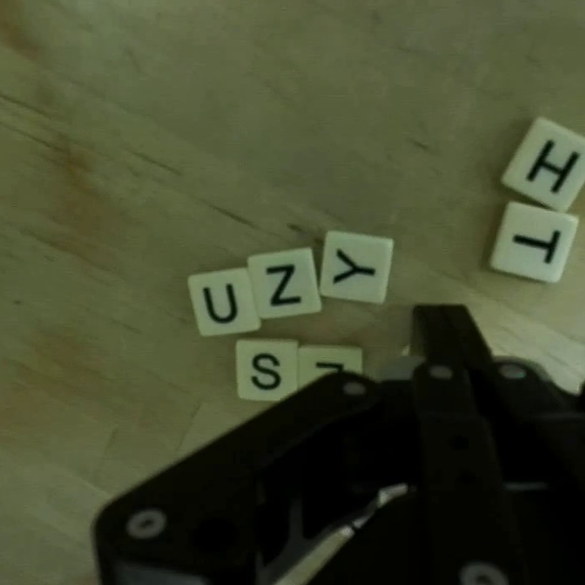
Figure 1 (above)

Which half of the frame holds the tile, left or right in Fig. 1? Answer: right
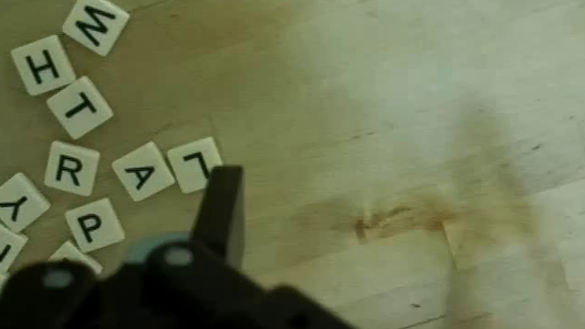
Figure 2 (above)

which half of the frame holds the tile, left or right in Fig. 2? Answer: left
